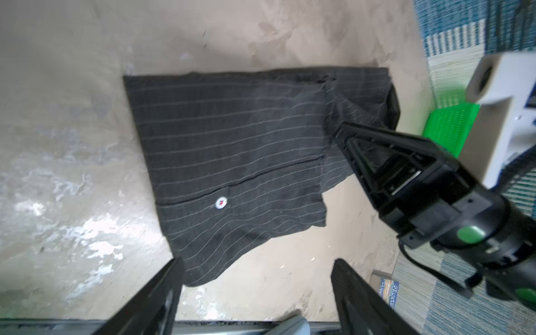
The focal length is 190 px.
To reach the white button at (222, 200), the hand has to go left.
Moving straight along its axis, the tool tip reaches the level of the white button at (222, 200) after 8.7 centimetres.
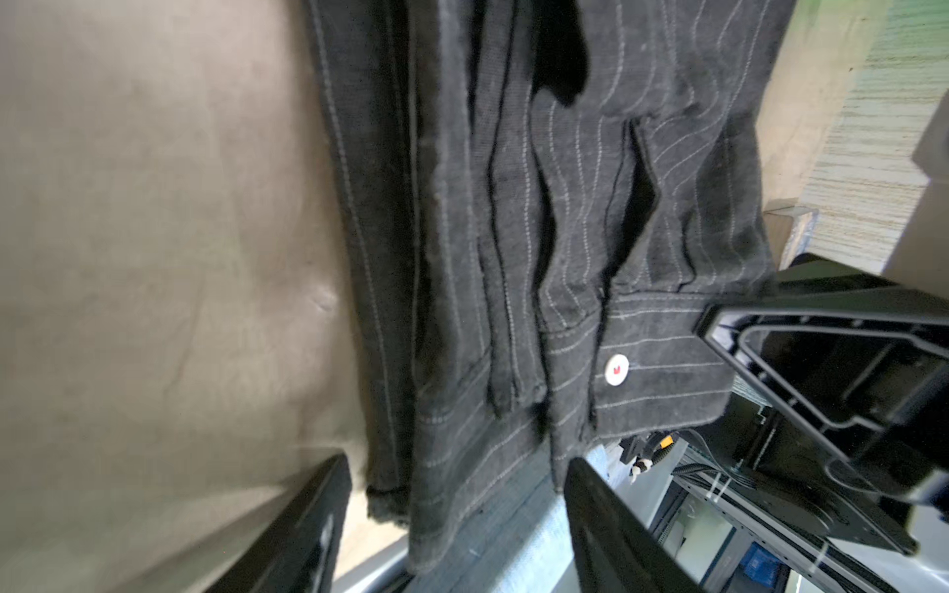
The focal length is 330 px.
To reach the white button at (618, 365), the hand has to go right.
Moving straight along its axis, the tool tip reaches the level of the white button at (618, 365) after 3.9 centimetres.
